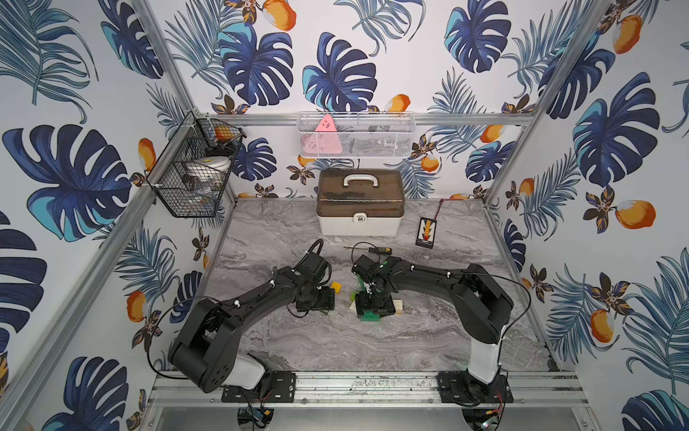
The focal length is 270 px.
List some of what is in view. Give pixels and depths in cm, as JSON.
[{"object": "brown lid storage box", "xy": [351, 202], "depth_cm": 95.3}, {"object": "white object in basket", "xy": [207, 166], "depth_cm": 81.0}, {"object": "black card with arrows", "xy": [425, 237], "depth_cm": 107.6}, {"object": "black wire basket", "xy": [191, 173], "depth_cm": 82.0}, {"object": "black handle screwdriver", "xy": [384, 250], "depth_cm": 102.5}]
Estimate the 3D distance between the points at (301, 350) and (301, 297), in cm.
26.9
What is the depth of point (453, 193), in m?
1.25
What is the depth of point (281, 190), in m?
1.25
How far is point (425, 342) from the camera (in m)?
0.85
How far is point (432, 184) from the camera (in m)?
1.21
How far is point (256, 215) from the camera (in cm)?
117.8
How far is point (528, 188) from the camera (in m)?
0.99
